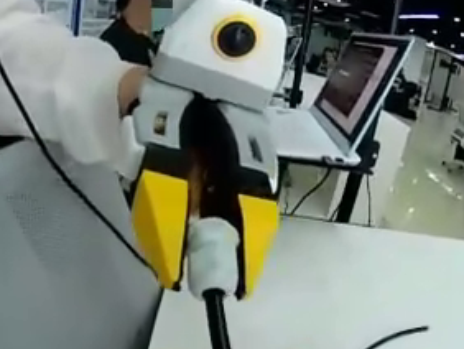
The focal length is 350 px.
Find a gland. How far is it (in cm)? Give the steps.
Position in the image: (213, 260)
Edges: (185, 257), (237, 260)
Apparent size = √((237 - 185)² + (260 - 257)²) = 52 px
True size ≈ 2.1 cm
Distance = focal length · true size / apparent size = 350 · 2.1 / 52 = 14.1 cm
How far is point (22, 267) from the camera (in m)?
0.24
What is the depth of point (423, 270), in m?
0.57
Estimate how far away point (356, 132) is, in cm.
57.1
